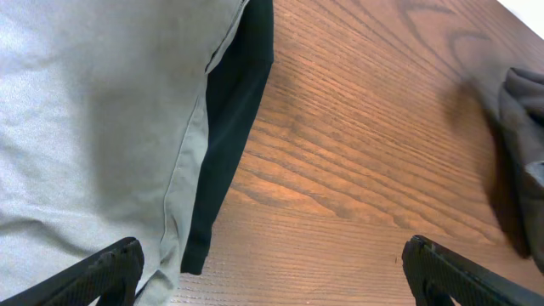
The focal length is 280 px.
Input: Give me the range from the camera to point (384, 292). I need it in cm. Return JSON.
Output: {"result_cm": 29.8}
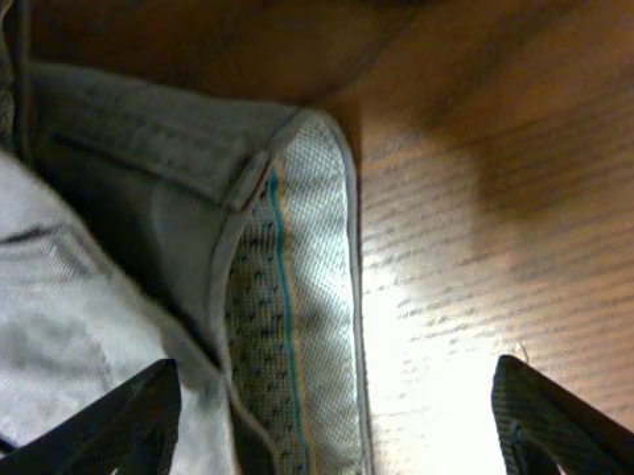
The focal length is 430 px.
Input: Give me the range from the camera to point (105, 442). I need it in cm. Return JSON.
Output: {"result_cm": 6.7}
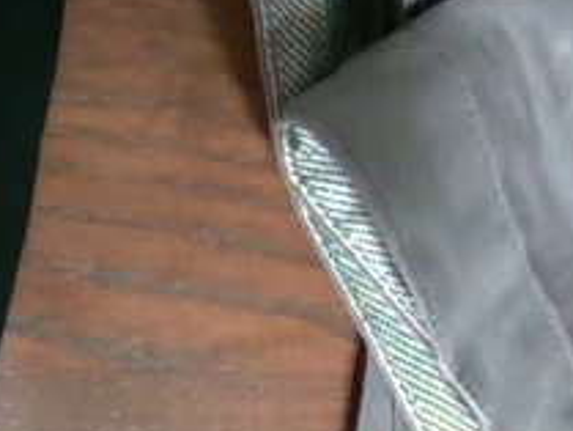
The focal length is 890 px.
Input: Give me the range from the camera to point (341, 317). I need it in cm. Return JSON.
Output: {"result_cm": 25.6}
